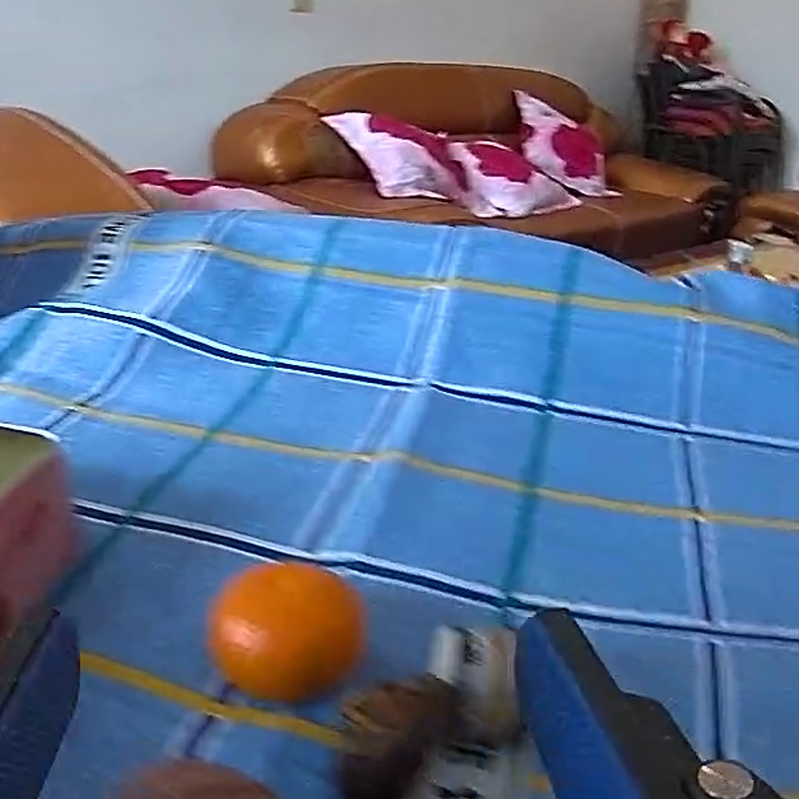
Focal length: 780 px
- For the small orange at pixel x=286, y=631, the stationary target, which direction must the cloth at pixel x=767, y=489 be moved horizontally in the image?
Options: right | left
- left
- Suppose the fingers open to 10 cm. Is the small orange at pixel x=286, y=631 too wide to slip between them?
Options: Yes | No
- No
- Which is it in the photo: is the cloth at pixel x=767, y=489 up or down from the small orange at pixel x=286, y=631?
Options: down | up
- up
